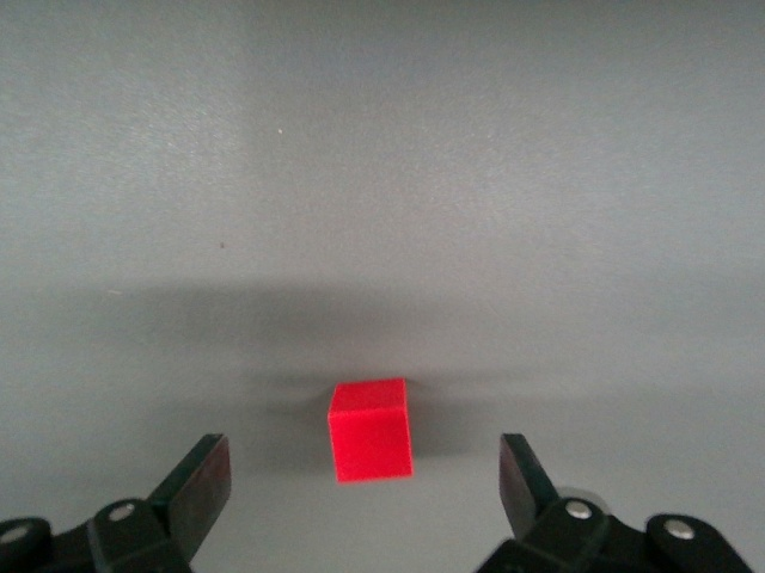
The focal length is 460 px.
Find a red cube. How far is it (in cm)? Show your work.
Location: (372, 431)
Endpoints: (365, 381), (374, 480)
Size in the image = √((374 − 365)² + (480 − 381)²) = 99 px
Physical size ≈ 4.6 cm
Depth = focal length × physical size ÷ size in the image = 460 × 4.6 ÷ 99 = 21.4 cm
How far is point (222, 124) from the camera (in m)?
0.215
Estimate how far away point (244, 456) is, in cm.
24.3
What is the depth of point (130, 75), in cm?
21.2
